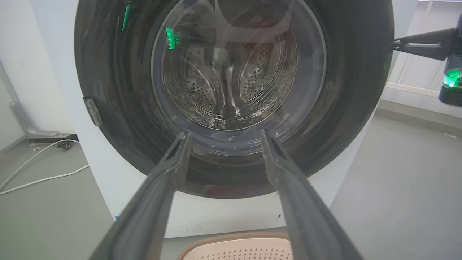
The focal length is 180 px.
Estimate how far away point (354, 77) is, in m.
0.302
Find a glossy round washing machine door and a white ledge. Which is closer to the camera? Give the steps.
Glossy round washing machine door: at (119, 108), depth ≈ 28.9 cm
White ledge: at (407, 89), depth ≈ 145.3 cm
Depths: 28.9 < 145.3
Answer: glossy round washing machine door
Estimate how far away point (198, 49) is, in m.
0.325
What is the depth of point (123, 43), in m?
0.252
